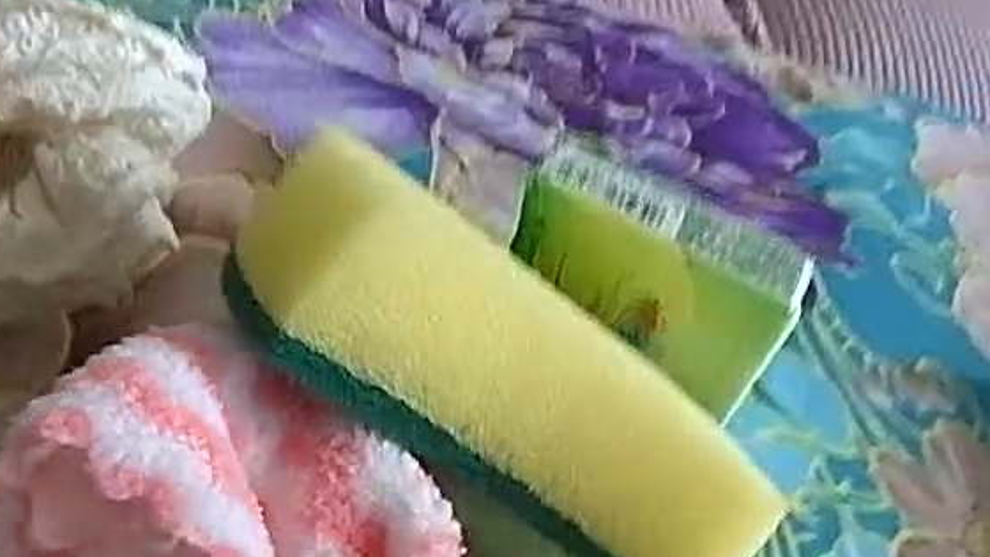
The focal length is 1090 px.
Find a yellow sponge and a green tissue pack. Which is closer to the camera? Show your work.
Yellow sponge: at (366, 285), depth ~ 15.0 cm
Green tissue pack: at (681, 278), depth ~ 22.3 cm
Compare the depths: 15.0 < 22.3
Closer to the camera: yellow sponge
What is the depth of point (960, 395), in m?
0.279
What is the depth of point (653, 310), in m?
0.231
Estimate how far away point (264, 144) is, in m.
0.285
